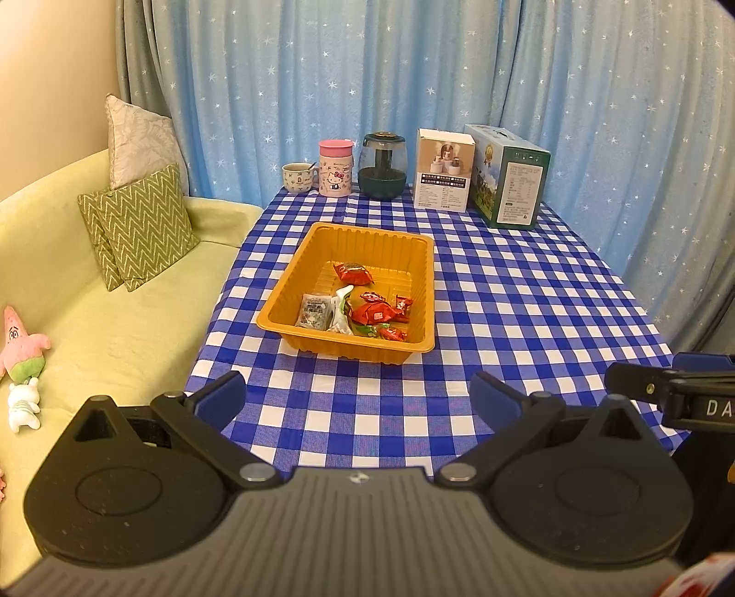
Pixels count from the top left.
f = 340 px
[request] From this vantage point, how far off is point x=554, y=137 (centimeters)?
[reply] 88.4 cm.
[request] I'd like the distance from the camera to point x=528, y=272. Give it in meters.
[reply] 0.624 m.
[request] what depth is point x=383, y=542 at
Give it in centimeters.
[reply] 4.3 cm.
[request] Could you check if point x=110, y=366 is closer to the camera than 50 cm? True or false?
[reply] False.
